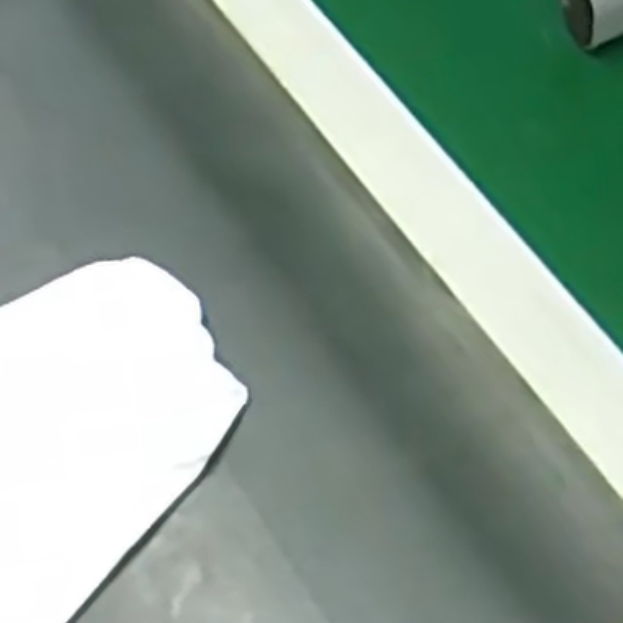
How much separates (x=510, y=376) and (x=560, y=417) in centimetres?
2.1

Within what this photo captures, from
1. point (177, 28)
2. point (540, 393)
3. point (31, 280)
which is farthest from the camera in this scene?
point (177, 28)

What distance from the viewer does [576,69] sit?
0.48 meters

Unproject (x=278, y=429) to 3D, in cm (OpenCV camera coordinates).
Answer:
(-1.1, 4.0, 39.2)

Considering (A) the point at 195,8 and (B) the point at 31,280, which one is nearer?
(B) the point at 31,280

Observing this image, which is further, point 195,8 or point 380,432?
point 195,8

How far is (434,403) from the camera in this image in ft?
1.27

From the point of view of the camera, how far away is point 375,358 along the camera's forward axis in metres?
0.39

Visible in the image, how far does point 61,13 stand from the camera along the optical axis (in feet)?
1.65

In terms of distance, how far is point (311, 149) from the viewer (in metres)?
0.44

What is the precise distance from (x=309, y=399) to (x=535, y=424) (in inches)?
3.03

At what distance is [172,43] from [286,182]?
9.1 cm

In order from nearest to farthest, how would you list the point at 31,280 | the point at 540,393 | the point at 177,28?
the point at 540,393 → the point at 31,280 → the point at 177,28

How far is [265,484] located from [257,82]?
0.547ft

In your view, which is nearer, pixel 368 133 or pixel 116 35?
pixel 368 133

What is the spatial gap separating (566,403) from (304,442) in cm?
8.9

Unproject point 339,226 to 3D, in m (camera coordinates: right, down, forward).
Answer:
(0.010, -0.031, 0.421)

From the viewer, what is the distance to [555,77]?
492mm

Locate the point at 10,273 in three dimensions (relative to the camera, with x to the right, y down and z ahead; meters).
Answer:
(-0.108, -0.013, 0.427)

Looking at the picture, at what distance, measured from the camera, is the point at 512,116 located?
502 mm

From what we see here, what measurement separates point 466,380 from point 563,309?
42 mm

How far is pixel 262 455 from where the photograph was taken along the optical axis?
1.275 ft

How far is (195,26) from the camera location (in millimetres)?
486
